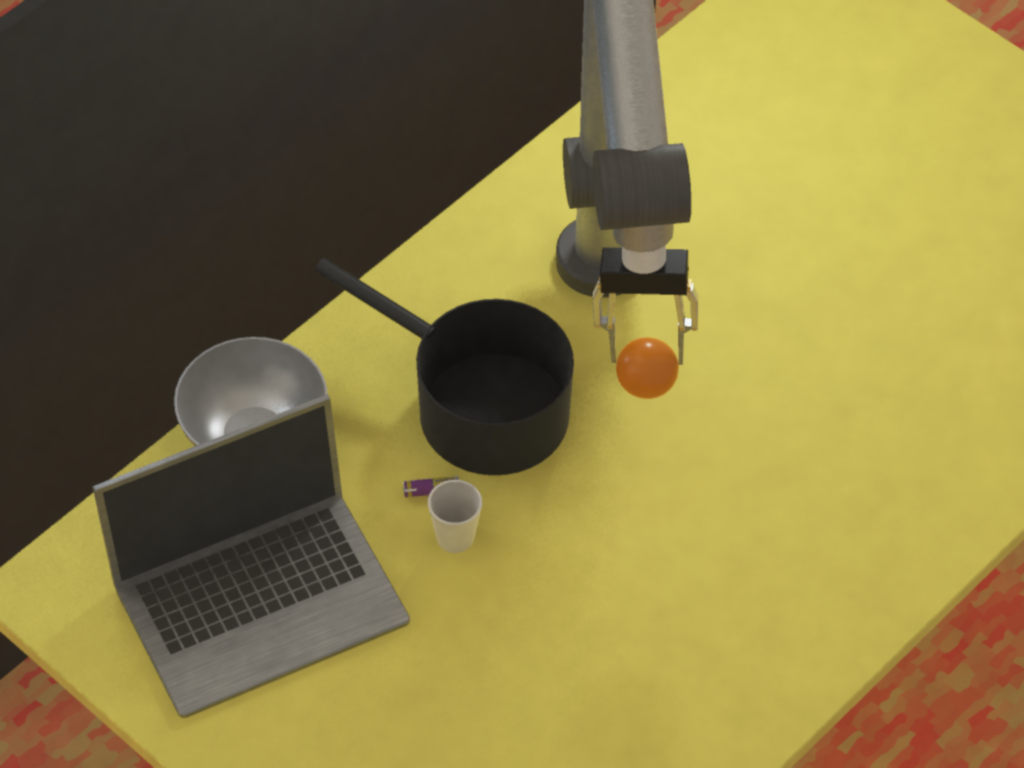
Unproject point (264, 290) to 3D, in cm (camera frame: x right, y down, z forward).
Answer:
(-36.5, -13.8, 468.6)

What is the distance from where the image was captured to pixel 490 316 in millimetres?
4102

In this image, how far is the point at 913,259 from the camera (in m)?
4.270

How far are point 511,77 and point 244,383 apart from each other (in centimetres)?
96.7

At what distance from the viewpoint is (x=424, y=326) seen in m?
4.051

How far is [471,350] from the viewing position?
4151mm

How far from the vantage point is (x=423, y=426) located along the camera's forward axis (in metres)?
4.077

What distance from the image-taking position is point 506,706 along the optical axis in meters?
3.854

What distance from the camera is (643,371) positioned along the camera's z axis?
150.16 inches

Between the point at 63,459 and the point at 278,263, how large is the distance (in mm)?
435

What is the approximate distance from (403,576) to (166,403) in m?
0.817

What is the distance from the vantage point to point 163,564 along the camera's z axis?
3946 mm

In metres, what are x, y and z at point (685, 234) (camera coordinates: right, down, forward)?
(0.234, -0.202, 4.292)

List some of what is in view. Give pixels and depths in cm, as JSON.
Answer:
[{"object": "battery", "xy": [423, 486], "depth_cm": 402.0}, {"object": "cup", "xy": [455, 514], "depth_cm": 399.8}]

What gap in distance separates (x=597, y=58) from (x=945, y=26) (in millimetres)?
817

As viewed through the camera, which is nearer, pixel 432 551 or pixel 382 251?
pixel 432 551

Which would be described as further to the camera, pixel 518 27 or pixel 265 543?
pixel 518 27
